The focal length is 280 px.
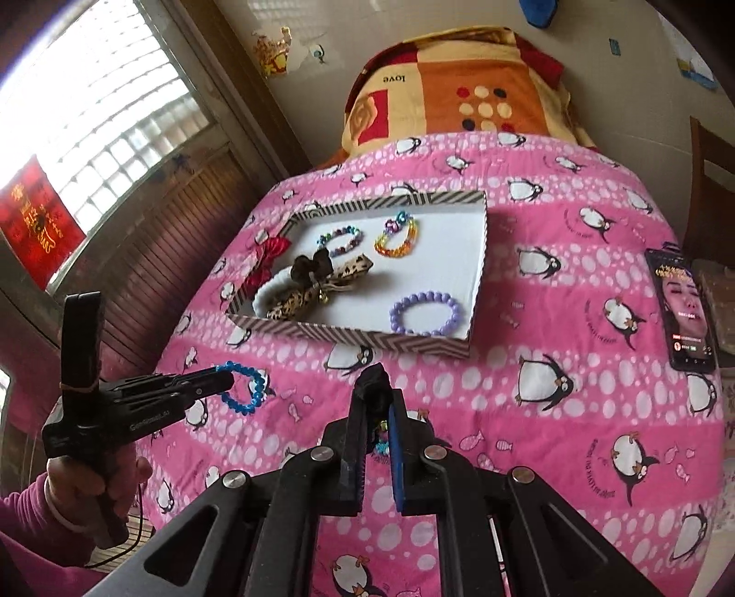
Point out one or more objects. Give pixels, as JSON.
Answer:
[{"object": "phone", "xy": [685, 308]}]

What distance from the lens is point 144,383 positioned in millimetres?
191

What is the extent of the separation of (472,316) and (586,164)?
37.6cm

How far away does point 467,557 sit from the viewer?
39mm

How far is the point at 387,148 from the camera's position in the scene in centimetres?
47.7

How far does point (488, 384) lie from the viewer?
0.733 ft

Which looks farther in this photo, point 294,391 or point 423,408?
point 294,391

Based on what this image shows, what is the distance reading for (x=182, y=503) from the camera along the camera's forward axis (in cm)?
24.8

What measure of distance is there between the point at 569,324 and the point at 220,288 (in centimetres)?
54.5

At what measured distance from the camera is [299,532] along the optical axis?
0.151 ft

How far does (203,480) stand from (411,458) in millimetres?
318

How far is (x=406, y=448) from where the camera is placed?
78mm

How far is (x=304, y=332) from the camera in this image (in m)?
0.310

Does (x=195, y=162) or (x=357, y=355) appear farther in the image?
(x=195, y=162)

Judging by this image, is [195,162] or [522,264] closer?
[522,264]

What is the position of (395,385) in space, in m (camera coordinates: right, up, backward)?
(0.024, -0.055, -0.256)

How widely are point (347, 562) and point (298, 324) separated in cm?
23.7

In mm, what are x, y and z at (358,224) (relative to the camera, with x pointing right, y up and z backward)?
(-18, 160, -427)
